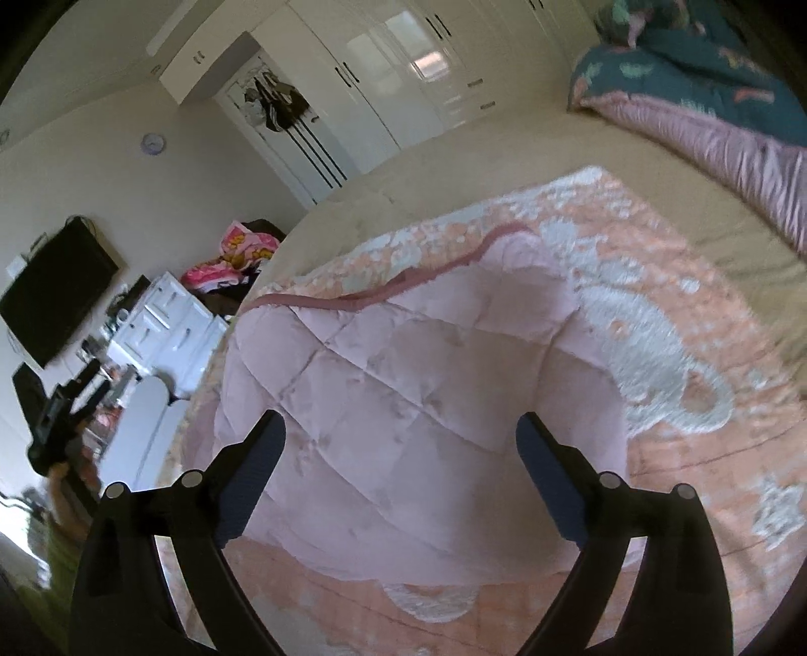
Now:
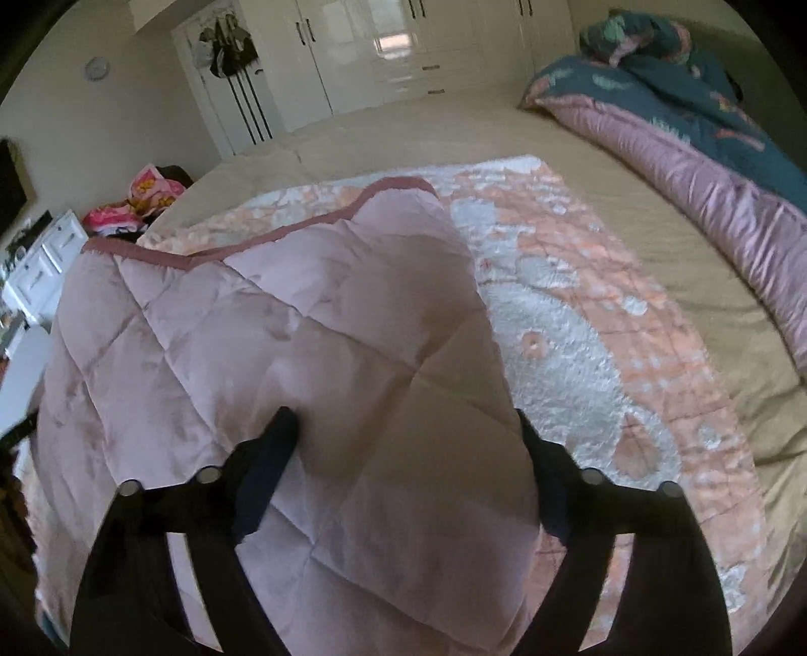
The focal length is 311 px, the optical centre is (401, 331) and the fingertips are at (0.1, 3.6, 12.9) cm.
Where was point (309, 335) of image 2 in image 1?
[482, 342]
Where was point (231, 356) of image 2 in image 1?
[425, 360]
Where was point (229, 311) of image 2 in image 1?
[414, 332]
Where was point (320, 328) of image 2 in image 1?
[488, 337]
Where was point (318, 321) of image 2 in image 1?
[482, 330]
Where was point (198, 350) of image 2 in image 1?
[398, 360]
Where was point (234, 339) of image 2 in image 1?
[428, 352]
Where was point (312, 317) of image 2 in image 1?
[477, 328]
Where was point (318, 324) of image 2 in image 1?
[483, 332]
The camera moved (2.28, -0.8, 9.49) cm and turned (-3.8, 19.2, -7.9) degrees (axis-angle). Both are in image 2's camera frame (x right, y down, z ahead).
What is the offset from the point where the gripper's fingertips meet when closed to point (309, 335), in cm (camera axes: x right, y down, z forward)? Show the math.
In image 1: (482, 342)
Lens distortion: too large to triangulate
Estimated depth ≈ 14.2 cm
Right of the camera = (x − centre x) × depth / focal length = (309 − 401) × 14.2 / 311 = -4.2 cm
Down from the camera = (y − centre y) × depth / focal length = (335 − 331) × 14.2 / 311 = 0.2 cm
Offset = (right, down, depth) − fingertips = (-4.2, 0.2, 14.2) − (0.1, 3.6, 12.9) = (-4.3, -3.4, 1.3) cm
Between the fingers? no
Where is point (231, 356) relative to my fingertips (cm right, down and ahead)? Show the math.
In image 1: (425, 360)
Lens distortion: too large to triangulate
Estimated depth ≈ 14.1 cm
Right of the camera ≈ -8.7 cm
Down from the camera ≈ 1.2 cm
Offset = (right, down, depth) − fingertips = (-8.7, 1.2, 14.1) − (0.1, 3.6, 12.9) = (-8.8, -2.4, 1.2) cm
Between the fingers? no
